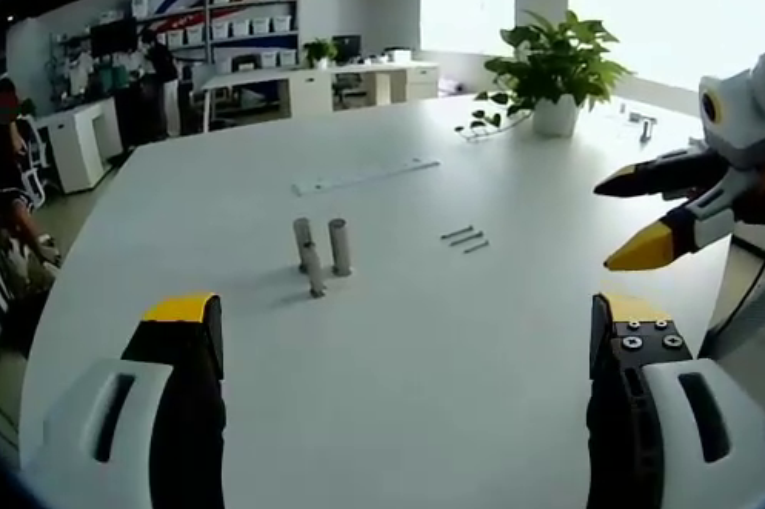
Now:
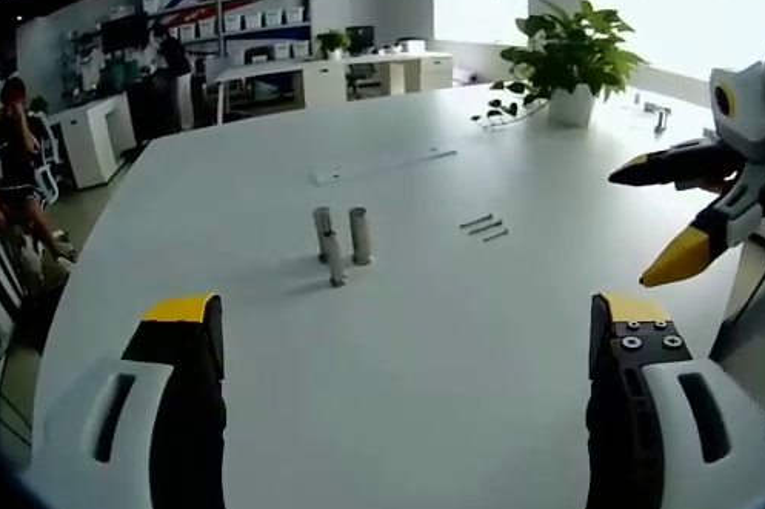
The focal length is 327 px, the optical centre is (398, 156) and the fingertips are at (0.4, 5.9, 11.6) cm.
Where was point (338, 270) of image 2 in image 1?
[317, 281]
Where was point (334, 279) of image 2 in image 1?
[314, 289]
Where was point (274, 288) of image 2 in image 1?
[255, 298]
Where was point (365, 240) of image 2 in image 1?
[345, 251]
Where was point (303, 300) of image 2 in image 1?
[285, 310]
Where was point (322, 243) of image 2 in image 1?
[302, 254]
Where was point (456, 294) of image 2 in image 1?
[437, 305]
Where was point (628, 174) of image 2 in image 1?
[615, 185]
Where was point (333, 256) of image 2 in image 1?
[312, 266]
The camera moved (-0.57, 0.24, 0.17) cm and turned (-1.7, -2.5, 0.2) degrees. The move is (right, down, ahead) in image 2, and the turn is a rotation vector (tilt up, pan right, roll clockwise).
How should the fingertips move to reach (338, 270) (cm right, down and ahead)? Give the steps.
Match in image 1: (317, 281)
Lens distortion: small
Corrected for the turn = (317, 281) rotated by (1.7, 2.5, -0.2) degrees = (333, 269)
Parallax in x = 333 − 338 = -5 px, too small to triangulate
Depth by eye ≈ 32.2 cm
Right of the camera ≈ -6.3 cm
Down from the camera ≈ 11.9 cm
Offset = (right, down, depth) − fingertips = (-6.3, 11.9, 32.2) − (0.4, 5.9, 11.6) = (-6.7, 6.0, 20.6) cm
Between the fingers? no
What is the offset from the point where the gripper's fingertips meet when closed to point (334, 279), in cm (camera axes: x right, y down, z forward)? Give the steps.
Match in image 1: (314, 289)
Lens distortion: small
Corrected for the turn = (314, 289) rotated by (1.7, 2.5, -0.2) degrees = (330, 277)
Parallax in x = 330 − 334 = -4 px, too small to triangulate
Depth by eye ≈ 32.3 cm
Right of the camera ≈ -6.7 cm
Down from the camera ≈ 13.0 cm
Offset = (right, down, depth) − fingertips = (-6.7, 13.0, 32.3) − (0.4, 5.9, 11.6) = (-7.1, 7.1, 20.7) cm
Between the fingers? no
